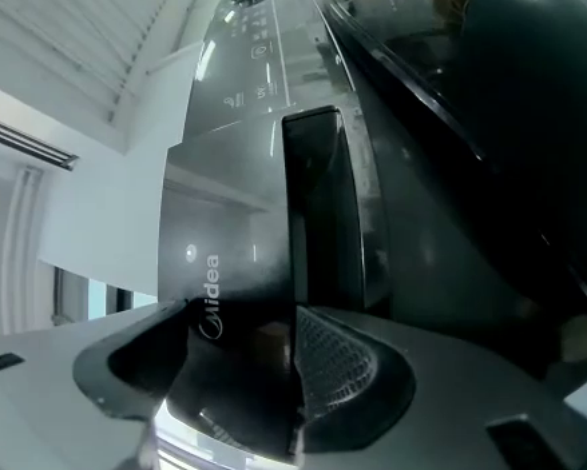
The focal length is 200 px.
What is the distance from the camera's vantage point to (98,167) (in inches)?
55.44

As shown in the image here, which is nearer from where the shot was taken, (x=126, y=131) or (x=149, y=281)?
(x=149, y=281)

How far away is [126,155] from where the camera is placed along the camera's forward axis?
1342 mm

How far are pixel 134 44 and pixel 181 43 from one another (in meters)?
0.656

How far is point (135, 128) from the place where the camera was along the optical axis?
1.365m

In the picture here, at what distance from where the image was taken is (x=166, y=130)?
4.229 feet

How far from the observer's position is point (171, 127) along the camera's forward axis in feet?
4.205

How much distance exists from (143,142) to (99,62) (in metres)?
1.181

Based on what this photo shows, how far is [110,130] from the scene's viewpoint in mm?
1142

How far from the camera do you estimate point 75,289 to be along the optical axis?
1.706m

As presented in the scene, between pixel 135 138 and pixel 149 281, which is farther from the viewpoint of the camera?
pixel 135 138

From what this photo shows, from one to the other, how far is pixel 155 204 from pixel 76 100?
137.2 centimetres

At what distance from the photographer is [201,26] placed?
170.6 centimetres

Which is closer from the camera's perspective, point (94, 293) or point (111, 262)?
point (111, 262)

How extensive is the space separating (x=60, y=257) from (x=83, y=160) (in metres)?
1.236

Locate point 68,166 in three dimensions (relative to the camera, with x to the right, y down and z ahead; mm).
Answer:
(-2836, -814, 1486)

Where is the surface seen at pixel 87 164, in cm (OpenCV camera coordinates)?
(-231.9, -75.5, 145.9)

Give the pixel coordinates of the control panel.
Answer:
(256, 58)
